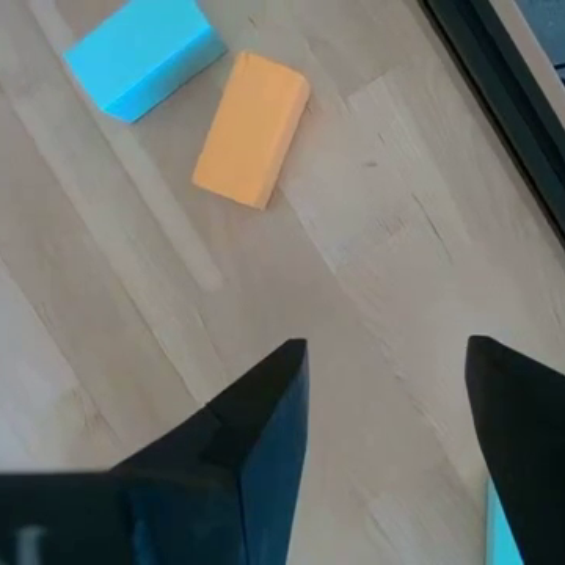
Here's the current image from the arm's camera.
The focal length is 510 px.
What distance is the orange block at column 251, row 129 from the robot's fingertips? around 144 millimetres
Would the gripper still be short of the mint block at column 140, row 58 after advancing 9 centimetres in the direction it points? yes
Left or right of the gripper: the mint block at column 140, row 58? left
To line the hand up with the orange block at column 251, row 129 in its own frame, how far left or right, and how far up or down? left 46 millimetres, up 40 millimetres
